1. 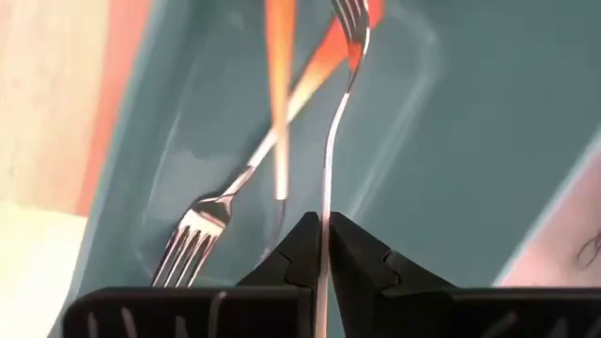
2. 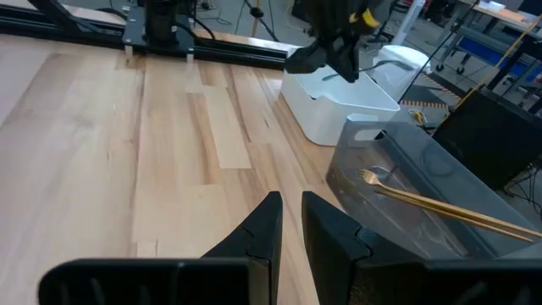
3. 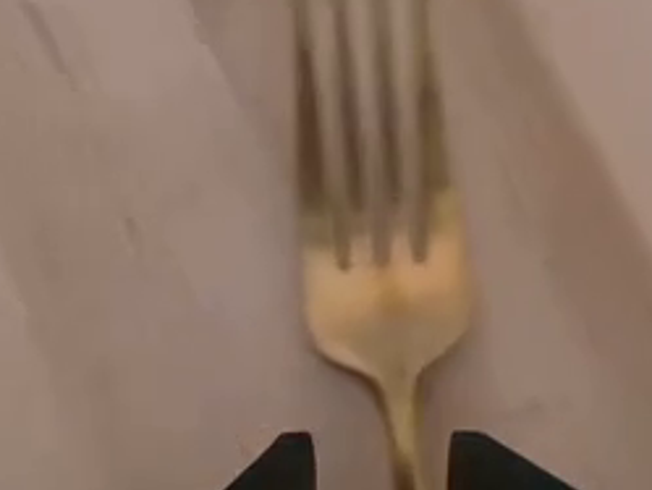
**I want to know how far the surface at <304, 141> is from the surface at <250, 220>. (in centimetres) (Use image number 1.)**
5.2

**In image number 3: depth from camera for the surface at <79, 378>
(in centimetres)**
13.1

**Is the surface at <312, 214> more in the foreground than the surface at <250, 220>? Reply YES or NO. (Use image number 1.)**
YES

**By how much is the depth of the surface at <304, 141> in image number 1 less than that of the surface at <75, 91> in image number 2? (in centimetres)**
21.6

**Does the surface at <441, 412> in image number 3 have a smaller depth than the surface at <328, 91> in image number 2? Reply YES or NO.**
YES

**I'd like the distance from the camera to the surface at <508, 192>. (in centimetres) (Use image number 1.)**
12.8

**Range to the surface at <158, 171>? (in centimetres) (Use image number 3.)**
14.0

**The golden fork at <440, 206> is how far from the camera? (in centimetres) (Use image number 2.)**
30.6

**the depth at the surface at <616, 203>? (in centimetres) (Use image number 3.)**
13.5

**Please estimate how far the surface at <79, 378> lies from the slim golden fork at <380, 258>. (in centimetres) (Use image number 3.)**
5.1

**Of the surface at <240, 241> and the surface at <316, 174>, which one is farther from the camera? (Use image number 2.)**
surface at <316, 174>

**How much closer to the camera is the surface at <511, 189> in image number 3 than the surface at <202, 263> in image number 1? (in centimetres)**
2.9

